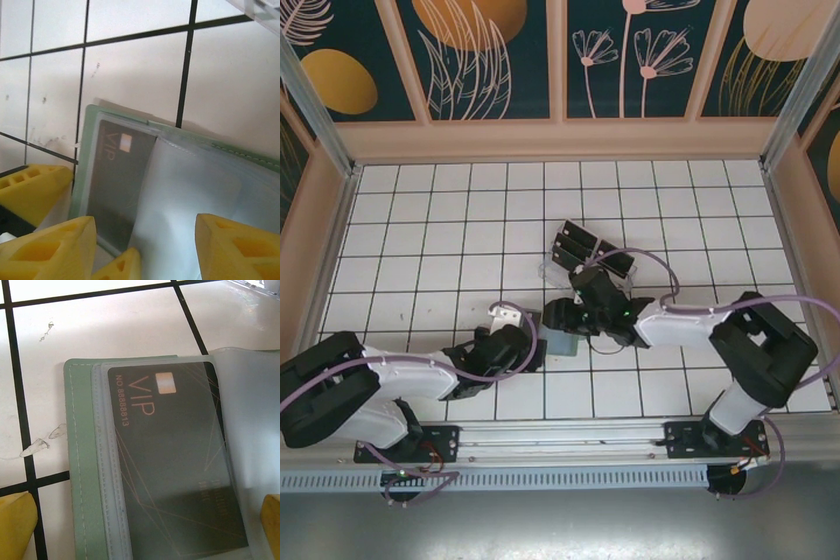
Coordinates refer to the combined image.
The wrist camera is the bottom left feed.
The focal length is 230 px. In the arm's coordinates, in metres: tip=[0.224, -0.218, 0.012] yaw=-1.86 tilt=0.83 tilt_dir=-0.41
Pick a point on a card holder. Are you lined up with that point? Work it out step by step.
Card holder: at (78, 455)
Spot straight below the gripper: (147, 505)
Error right in the image ~ -0.029 m
Error up in the image ~ 0.020 m
Image right, in the arm's axes = (cos(yaw), sin(yaw)) = (cos(-1.86), sin(-1.86)) = (-0.285, -0.958)
Image up, in the arm's axes = (-sin(yaw), cos(yaw)) = (0.958, -0.285)
Move = error right * image right + error up * image up = -0.029 * (-0.285, -0.958) + 0.020 * (0.958, -0.285) = (0.027, 0.022) m
Target = tip + move = (0.224, -0.218) + (0.027, 0.022) = (0.251, -0.196) m
Length of the move = sqrt(0.027**2 + 0.022**2) = 0.035 m
Lined up (within 0.02 m)? 0.035 >= 0.02, so no
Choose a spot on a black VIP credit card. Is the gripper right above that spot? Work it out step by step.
Black VIP credit card: at (168, 455)
Spot straight below the gripper: (147, 505)
Error right in the image ~ 0.010 m
Error up in the image ~ 0.021 m
Image right, in the arm's axes = (cos(yaw), sin(yaw)) = (cos(-1.86), sin(-1.86)) = (-0.285, -0.958)
Image up, in the arm's axes = (-sin(yaw), cos(yaw)) = (0.958, -0.285)
Move = error right * image right + error up * image up = 0.010 * (-0.285, -0.958) + 0.021 * (0.958, -0.285) = (0.017, -0.016) m
Target = tip + move = (0.224, -0.218) + (0.017, -0.016) = (0.241, -0.234) m
Length of the move = sqrt(0.017**2 + (-0.016)**2) = 0.023 m
Lined up (within 0.02 m)? 0.023 >= 0.02, so no
